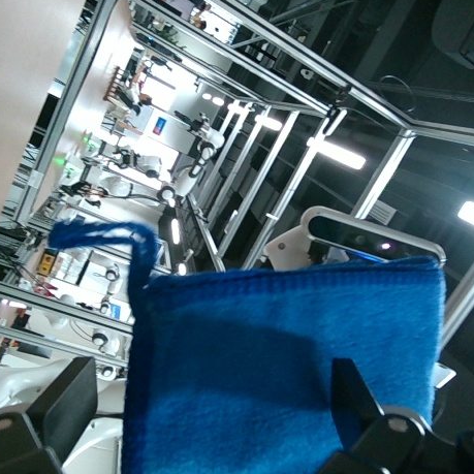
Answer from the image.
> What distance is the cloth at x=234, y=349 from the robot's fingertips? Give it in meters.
0.030 m
